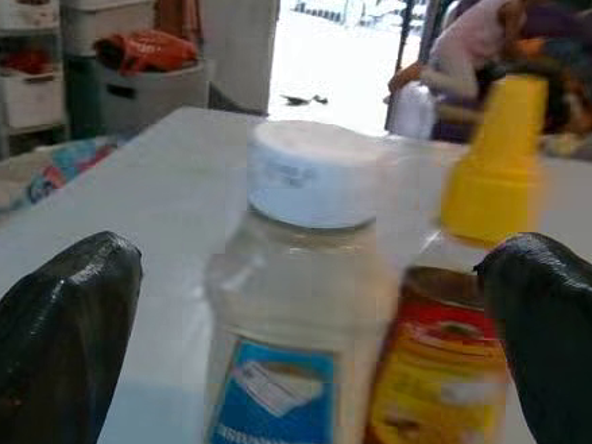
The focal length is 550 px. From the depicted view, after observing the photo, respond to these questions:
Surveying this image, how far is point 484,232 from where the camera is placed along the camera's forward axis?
0.664 ft

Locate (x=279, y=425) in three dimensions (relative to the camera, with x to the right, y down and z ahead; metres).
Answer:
(-0.006, 0.067, 0.180)

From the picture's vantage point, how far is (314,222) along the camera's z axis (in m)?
0.163

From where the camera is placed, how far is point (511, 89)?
0.191m

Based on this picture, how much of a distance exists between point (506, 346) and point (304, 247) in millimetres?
79

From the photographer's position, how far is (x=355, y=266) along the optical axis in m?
0.170

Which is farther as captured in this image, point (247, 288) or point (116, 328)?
point (247, 288)

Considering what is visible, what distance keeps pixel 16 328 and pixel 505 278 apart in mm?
77

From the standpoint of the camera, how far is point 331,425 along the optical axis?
184 millimetres

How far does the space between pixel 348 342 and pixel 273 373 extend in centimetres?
2.6

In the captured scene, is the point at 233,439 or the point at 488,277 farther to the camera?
the point at 233,439

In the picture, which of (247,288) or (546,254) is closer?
(546,254)

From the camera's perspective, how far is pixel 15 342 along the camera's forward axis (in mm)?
63

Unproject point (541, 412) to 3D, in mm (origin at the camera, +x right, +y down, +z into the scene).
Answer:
(37, 29, 85)

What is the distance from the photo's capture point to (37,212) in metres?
0.406

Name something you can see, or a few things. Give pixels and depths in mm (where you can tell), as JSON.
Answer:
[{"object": "clear bottle", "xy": [287, 354]}, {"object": "yellow cap", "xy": [495, 176], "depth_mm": 195}]

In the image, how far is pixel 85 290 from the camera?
0.075m
